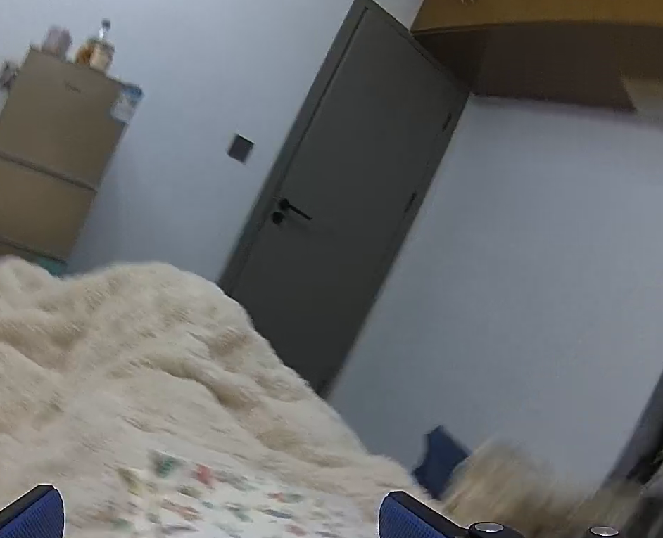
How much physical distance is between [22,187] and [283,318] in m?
1.395

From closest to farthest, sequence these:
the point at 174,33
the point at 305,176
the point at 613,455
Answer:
the point at 613,455, the point at 174,33, the point at 305,176

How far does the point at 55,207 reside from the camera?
1.461m

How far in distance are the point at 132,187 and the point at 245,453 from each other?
173.2 centimetres

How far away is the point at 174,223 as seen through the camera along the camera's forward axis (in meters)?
2.123

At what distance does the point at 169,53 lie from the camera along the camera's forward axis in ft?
6.417

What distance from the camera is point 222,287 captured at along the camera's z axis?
2.285m

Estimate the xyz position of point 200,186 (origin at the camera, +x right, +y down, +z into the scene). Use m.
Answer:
(-0.532, -0.352, 2.149)

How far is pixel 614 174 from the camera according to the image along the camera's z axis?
198.4 centimetres

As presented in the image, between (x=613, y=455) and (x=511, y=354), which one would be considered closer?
(x=613, y=455)

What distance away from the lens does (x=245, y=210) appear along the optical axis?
2288mm

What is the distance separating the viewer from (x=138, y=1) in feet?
6.013

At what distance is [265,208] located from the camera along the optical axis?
90.95 inches

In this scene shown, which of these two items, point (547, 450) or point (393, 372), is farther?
point (393, 372)

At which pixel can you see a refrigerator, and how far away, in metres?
(43, 153), 1.399 metres

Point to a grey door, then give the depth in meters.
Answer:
[345, 188], 2.506 meters

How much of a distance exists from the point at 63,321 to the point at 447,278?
6.624 feet

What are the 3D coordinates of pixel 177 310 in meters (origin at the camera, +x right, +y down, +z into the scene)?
(-0.211, 0.055, 0.705)

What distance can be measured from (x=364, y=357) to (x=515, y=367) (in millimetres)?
878
